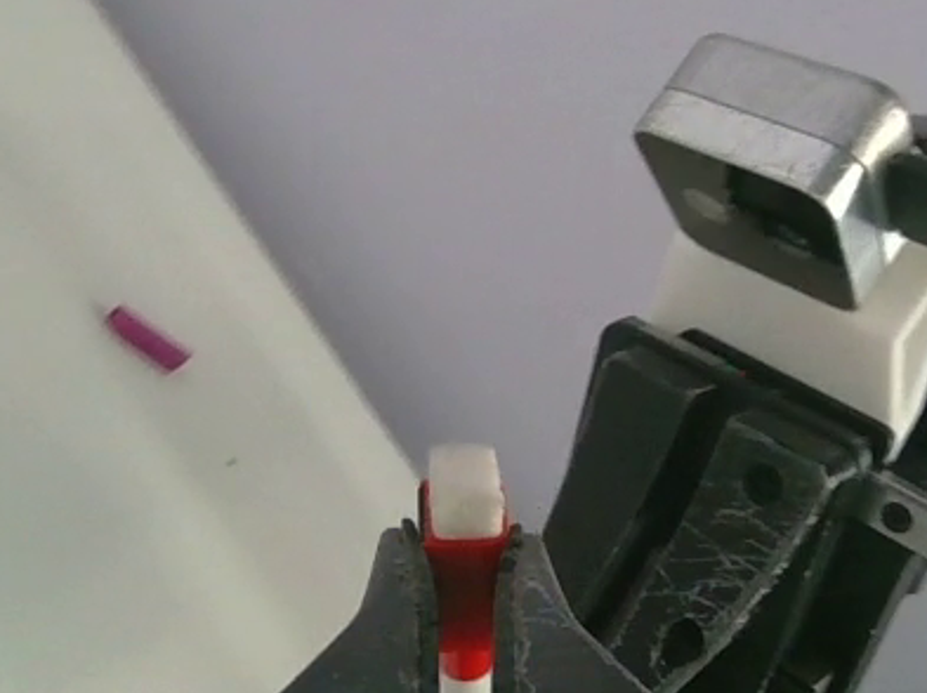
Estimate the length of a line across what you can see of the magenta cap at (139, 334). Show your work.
Actual size ≈ 4.1 cm
Edges: (108, 311), (181, 366)
Apparent size = √((181 - 108)² + (366 - 311)²) = 91 px
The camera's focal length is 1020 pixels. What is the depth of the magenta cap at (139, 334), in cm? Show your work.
Depth = focal length · actual size / apparent size = 1020 · 4.1 / 91 = 46.0 cm
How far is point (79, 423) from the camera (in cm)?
40.9
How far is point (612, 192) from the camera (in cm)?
64.7
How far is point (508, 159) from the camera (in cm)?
66.1
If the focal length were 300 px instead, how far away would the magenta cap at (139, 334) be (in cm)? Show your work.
Depth = focal length · actual size / apparent size = 300 · 4.1 / 91 = 13.5 cm
